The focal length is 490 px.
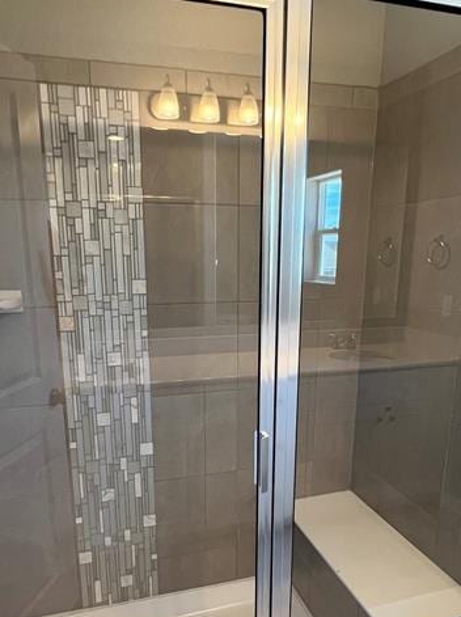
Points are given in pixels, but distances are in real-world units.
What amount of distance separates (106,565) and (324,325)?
4.06 feet

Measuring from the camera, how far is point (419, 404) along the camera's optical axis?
1800 millimetres

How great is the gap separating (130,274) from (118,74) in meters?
0.63

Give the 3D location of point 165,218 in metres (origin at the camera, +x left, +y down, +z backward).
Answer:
(0.23, -0.31, -1.78)

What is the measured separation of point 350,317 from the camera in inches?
72.6

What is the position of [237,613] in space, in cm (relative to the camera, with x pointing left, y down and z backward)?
(-3, 109, -161)

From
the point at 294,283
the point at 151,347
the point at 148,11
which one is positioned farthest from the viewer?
the point at 151,347

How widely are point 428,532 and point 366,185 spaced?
4.23ft

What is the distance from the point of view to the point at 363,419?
75.7 inches

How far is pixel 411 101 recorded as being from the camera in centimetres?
186

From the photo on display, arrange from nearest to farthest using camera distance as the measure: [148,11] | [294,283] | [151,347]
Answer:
1. [294,283]
2. [148,11]
3. [151,347]

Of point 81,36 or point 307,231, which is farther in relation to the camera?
point 81,36

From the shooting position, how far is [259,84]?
1180 millimetres

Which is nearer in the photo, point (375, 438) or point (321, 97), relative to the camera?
point (321, 97)

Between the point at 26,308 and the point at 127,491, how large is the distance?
77 centimetres

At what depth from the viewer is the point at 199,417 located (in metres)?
1.83

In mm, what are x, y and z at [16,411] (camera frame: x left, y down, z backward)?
(744, 363, -1662)

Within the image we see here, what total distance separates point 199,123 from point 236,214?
0.34 metres

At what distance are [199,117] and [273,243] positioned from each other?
0.91m

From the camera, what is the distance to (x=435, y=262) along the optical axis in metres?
1.77

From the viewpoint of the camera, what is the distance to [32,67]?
163 cm

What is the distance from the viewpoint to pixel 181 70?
177cm
